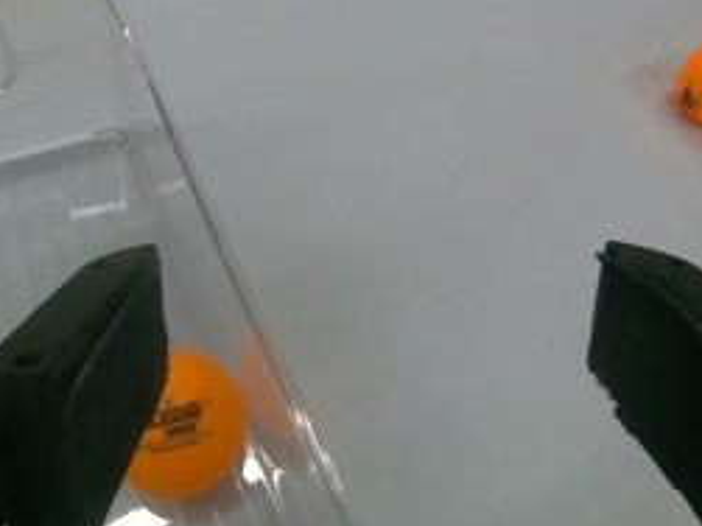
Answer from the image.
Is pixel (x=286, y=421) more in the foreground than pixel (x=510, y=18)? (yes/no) yes
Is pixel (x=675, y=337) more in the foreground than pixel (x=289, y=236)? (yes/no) yes
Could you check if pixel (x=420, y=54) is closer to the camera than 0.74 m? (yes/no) yes
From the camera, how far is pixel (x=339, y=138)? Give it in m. Estimated at 0.27 m.
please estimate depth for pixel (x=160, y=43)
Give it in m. 0.29 m.
